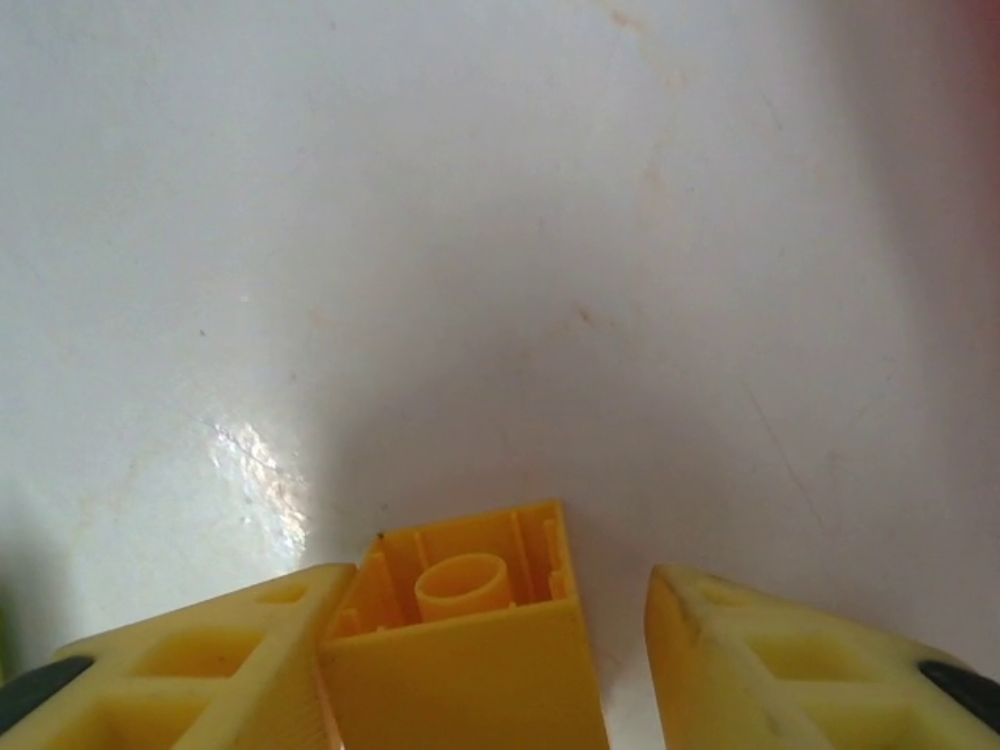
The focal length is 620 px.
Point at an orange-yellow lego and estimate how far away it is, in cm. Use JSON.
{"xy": [469, 657], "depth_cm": 6.8}
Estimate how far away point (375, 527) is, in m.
0.102
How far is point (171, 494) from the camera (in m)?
0.102
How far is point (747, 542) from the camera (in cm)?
10.0
